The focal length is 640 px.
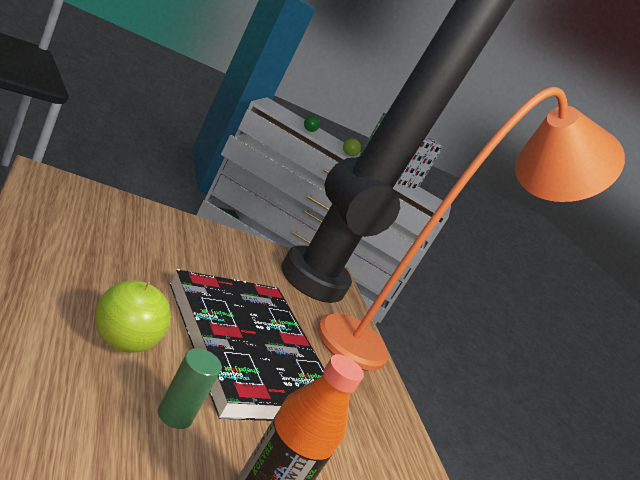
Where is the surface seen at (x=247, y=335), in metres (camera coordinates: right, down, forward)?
(-0.088, 0.117, 0.785)

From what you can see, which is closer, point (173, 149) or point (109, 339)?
point (109, 339)

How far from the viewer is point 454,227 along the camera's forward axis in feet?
15.03

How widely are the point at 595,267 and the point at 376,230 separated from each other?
531.3 cm

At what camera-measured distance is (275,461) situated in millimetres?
526

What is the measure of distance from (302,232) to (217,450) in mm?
2051

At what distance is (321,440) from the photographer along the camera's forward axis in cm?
51.1

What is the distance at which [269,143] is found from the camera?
8.279ft

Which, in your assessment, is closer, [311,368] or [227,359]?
[227,359]

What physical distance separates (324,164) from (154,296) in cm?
186.2

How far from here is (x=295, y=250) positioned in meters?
1.04

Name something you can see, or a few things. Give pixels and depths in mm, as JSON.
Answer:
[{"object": "cylinder", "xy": [189, 388], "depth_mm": 610}]

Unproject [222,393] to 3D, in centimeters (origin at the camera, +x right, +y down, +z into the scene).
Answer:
(-10.3, 16.2, 67.9)

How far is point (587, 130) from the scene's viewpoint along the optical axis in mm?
853

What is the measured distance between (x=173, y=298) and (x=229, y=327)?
92 millimetres

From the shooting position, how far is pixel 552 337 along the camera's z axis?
141.97 inches

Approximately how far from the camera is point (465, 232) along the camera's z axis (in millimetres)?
4610

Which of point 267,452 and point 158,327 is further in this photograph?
point 158,327
